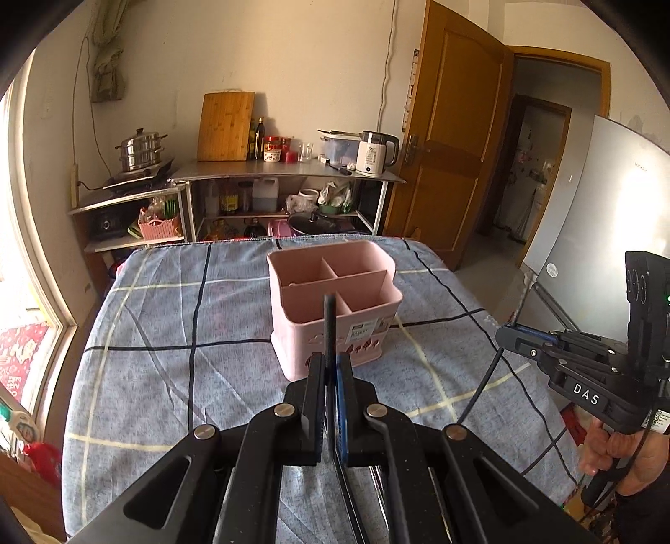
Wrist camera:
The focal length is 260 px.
what depth is the spot at pixel x=169, y=192 at
About 95.1 centimetres.
How much more remote from the camera is the spot at pixel x=469, y=258 than the spot at pixel x=467, y=345?
The spot at pixel x=469, y=258 sits 190.9 centimetres further back.
Quick one: the spot at pixel x=234, y=200 or the spot at pixel x=268, y=282, which is farther out from the camera?
the spot at pixel x=234, y=200
